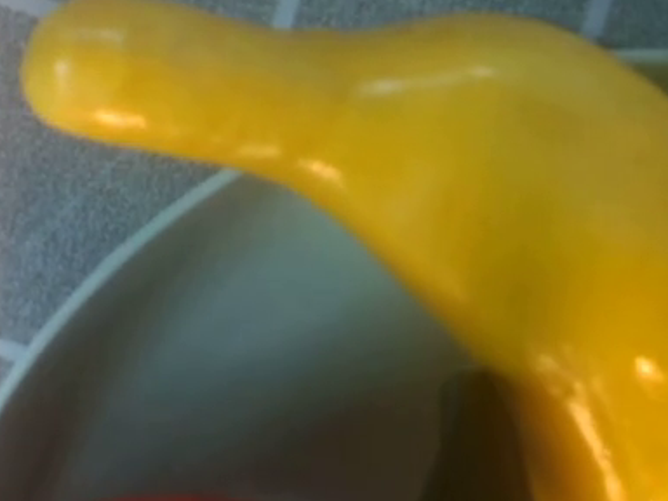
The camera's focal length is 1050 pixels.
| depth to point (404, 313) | 144 millimeters |
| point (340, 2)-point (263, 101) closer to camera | Point (263, 101) |
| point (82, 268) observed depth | 146 millimeters |
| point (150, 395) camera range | 146 millimeters |
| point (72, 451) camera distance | 146 millimeters |
